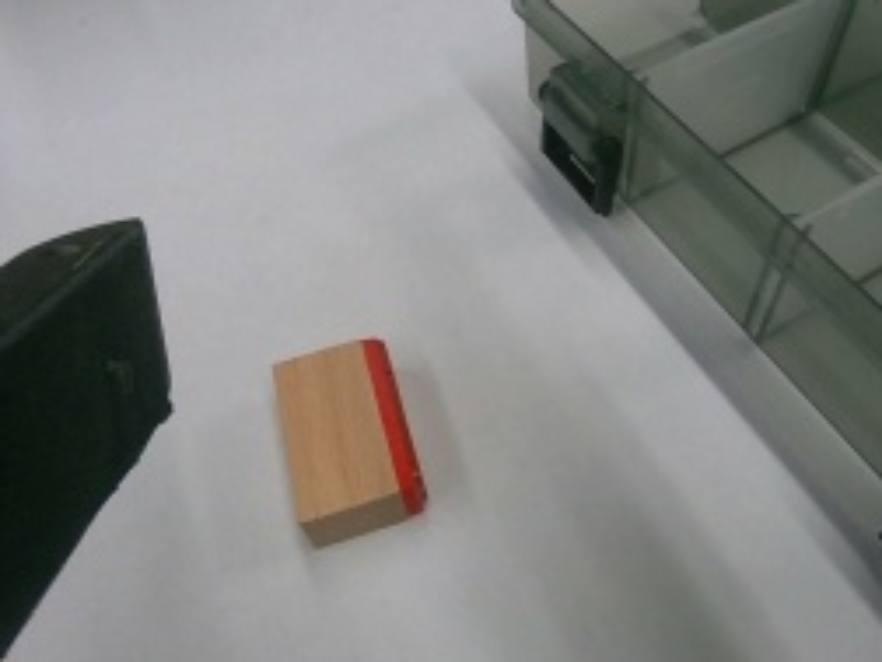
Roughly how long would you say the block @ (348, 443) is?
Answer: Around 3.7 centimeters
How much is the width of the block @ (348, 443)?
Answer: Around 2.3 centimeters
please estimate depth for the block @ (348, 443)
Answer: Around 14.7 centimeters
